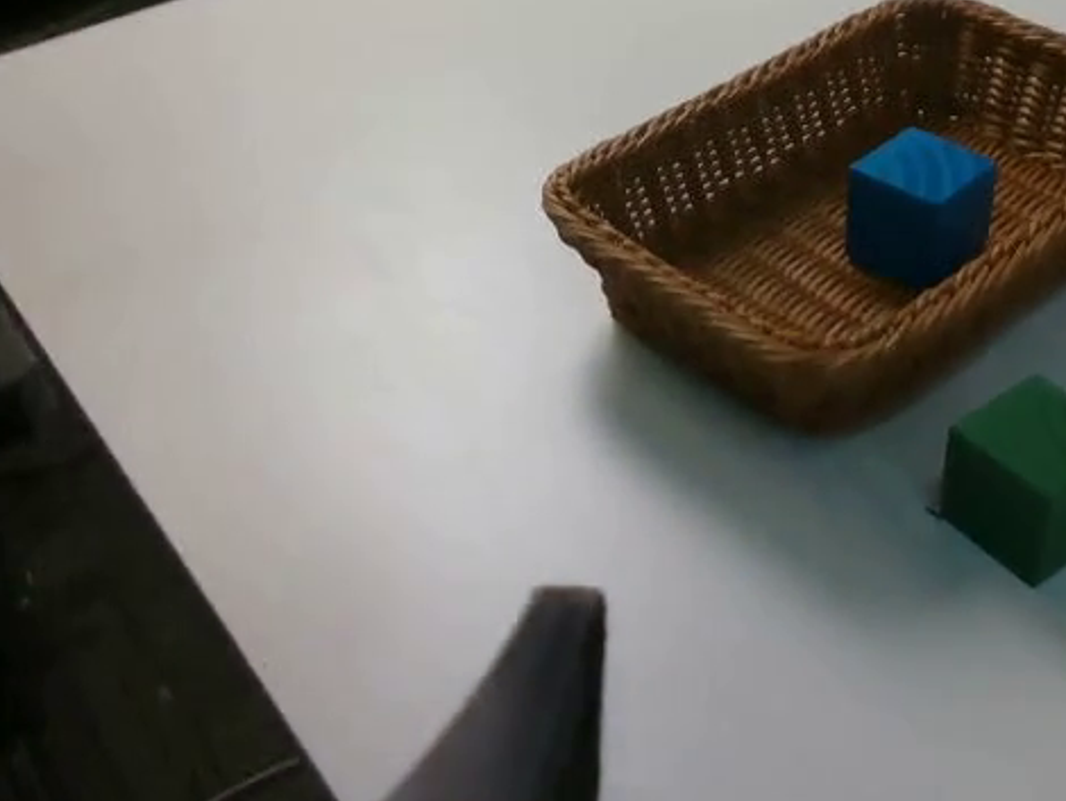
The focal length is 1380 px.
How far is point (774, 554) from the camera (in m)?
0.542
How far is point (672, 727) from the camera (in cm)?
48.3
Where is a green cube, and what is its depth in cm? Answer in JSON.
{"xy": [1037, 473], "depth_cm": 50.2}
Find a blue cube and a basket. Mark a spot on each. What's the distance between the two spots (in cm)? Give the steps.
Blue cube: pixel (917, 203), depth ~ 61.6 cm
Basket: pixel (686, 289), depth ~ 56.4 cm
Gap in the image plane ~ 11.1 cm
Depth gap = 61.6 - 56.4 = 5.2 cm
Total distance = sqrt(gap in the image plane**2 + depth gap**2) = sqrt(11.1**2 + 5.2**2) = 12.3 cm
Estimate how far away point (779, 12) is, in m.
0.901
